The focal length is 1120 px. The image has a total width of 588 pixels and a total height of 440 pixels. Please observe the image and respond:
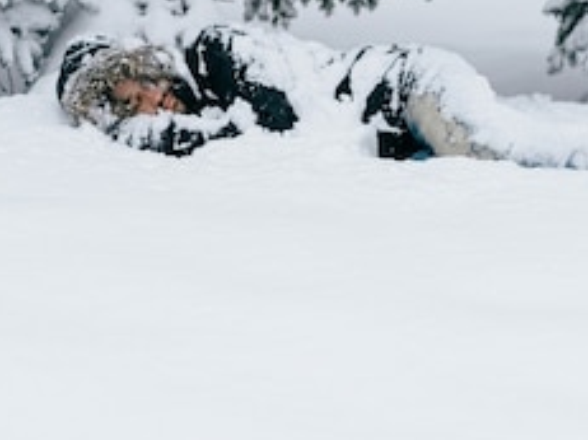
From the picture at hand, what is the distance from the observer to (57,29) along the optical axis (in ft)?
25.3

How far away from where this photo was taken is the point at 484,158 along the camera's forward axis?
5.81 metres

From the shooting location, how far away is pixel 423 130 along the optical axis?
596 centimetres

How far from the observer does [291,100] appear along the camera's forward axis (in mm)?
6274

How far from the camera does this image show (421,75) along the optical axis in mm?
6109

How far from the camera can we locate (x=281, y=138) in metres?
6.06

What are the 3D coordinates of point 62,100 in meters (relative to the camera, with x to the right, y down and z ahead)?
(-1.30, -0.67, 6.35)

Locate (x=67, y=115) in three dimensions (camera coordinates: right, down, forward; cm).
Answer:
(-128, -59, 637)

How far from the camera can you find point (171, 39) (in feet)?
23.5

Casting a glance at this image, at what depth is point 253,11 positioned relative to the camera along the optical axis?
347 inches

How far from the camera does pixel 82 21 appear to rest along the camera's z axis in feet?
24.9
